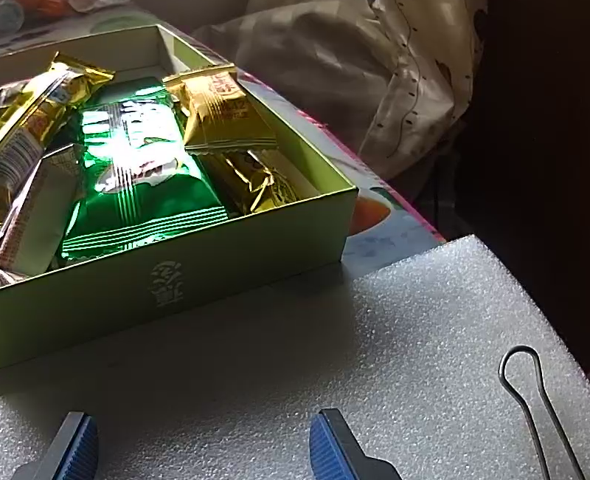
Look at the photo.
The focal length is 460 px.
Question: Which sits closer to the camera, the surface at (326,244) or the surface at (355,408), in this frame?
Answer: surface at (355,408)

Question: Relative to the camera, is the surface at (442,56) farther off than the surface at (425,467)?
Answer: Yes.

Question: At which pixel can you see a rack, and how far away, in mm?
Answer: Not in this picture.

